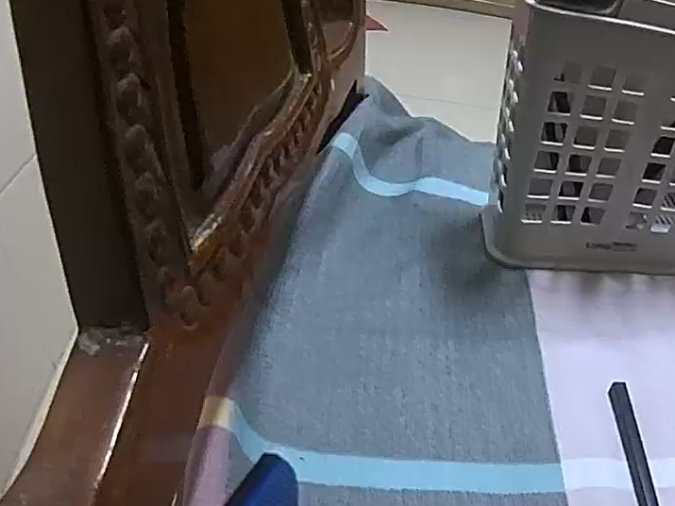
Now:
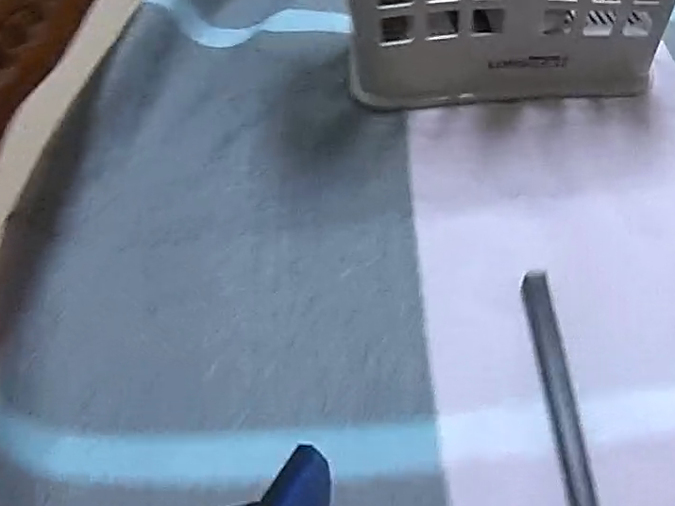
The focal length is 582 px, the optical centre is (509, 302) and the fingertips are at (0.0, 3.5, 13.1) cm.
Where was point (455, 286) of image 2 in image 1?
[567, 387]
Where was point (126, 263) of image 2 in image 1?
[329, 340]
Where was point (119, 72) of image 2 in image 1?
[315, 197]
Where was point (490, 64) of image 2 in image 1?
[587, 244]
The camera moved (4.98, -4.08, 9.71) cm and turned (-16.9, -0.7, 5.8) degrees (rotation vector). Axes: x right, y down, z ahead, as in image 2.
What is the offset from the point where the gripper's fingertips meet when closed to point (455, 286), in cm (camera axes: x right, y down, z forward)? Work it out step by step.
Same point in image 1: (567, 387)
Lens distortion: small
Without the rotation = (567, 387) rotated by (16.9, 0.7, -5.8) degrees = (574, 208)
Disparity in x = 574 - 455 = 119 px
Pixels from centre = 574 - 509 = 65 px
Depth = (focal length × move right - pixels from centre × move ahead) / disparity = (582 × 4.98 - 65 × 9.71) / 119 = (2898.36 - 631.15) / 119 = 2267.21 / 119 = 19.1 cm
Right of the camera = (x - centre x) × depth / focal length = (455 - 509) × 19.1 / 582 = -1.8 cm
Down from the camera = (y - centre y) × depth / focal length = (286 - 302) × 19.1 / 582 = -0.5 cm
From the fingertips = (right, down, depth) - fingertips = (-1.8, -0.5, 19.1) - (0.0, 3.5, 13.1) = (-1.8, -4.0, 6.0) cm
If I closed now, would that point be between the fingertips? no
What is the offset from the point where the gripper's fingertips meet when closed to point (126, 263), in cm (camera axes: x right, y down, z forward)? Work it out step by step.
Same point in image 1: (329, 340)
Lens distortion: too large to triangulate
Depth ≈ 17.6 cm
Right of the camera ≈ -13.8 cm
Down from the camera ≈ -1.4 cm
From the fingertips = (right, down, depth) - fingertips = (-13.8, -1.4, 17.6) - (0.0, 3.5, 13.1) = (-13.8, -4.9, 4.5) cm
If I closed now, would that point be between the fingertips? no
